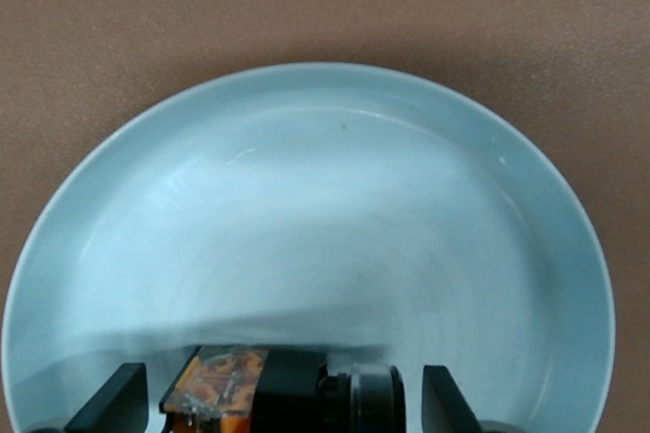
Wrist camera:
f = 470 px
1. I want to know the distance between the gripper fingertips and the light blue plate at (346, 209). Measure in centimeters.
Close to 7.0 cm.
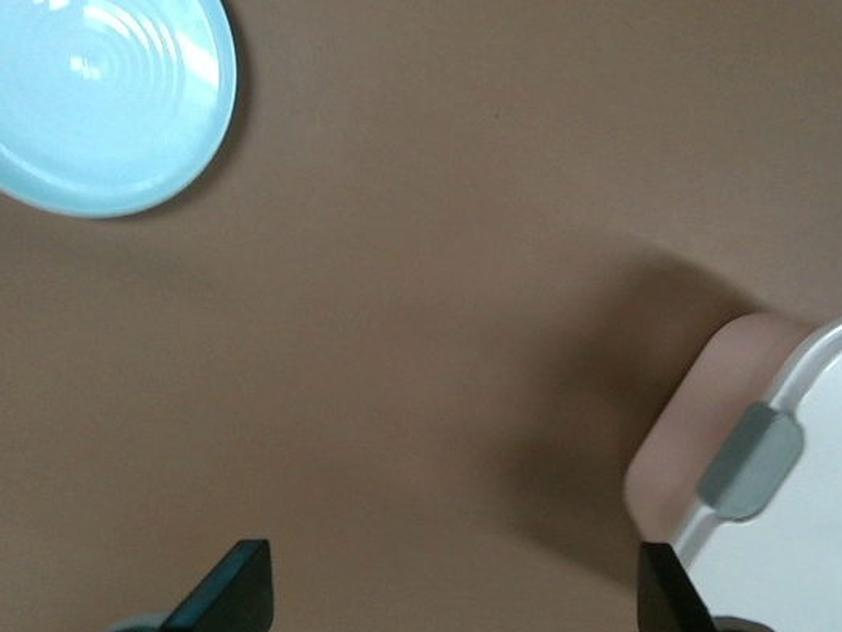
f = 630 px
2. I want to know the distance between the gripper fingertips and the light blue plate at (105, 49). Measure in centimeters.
Close to 39.6 cm.
